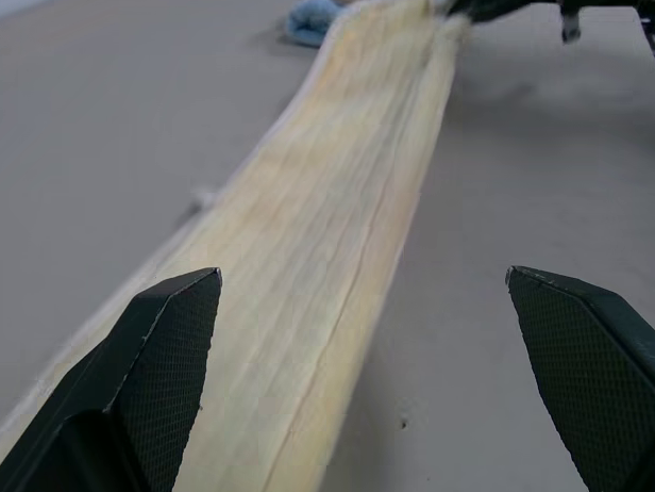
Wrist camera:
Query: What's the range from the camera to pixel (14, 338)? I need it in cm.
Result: 17.4 centimetres.
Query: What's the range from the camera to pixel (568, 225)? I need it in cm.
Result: 21.3 centimetres.
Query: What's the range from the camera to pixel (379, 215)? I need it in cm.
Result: 20.2 centimetres.
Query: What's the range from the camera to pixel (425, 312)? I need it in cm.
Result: 17.3 centimetres.
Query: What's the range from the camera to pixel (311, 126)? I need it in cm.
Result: 25.9 centimetres.
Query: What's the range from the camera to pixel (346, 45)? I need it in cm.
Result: 29.9 centimetres.
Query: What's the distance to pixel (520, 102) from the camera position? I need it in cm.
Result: 31.1 centimetres.
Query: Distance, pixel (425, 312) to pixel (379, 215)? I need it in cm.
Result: 5.4 centimetres.
